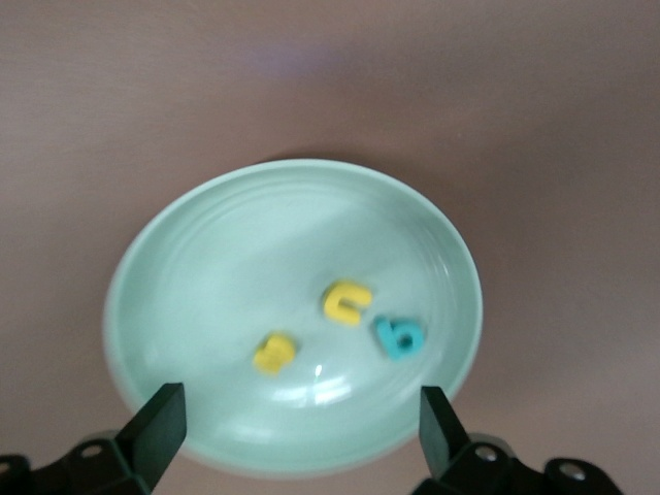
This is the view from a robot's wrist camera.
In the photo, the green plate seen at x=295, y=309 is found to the left of the gripper.
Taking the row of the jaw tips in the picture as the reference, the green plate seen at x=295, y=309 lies above it.
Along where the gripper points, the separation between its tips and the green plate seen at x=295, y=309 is 7 centimeters.
